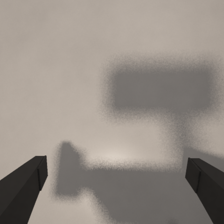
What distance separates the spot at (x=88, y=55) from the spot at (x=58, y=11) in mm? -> 53 millimetres
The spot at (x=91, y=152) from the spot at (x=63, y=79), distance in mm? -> Estimated: 66 millimetres.
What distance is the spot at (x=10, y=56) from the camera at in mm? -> About 174 millimetres from the camera.
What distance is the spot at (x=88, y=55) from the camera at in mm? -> Depth: 167 millimetres.
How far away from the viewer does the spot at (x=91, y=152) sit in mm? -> That's 155 millimetres.
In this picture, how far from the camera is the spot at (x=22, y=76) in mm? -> It's roughly 170 millimetres from the lens.
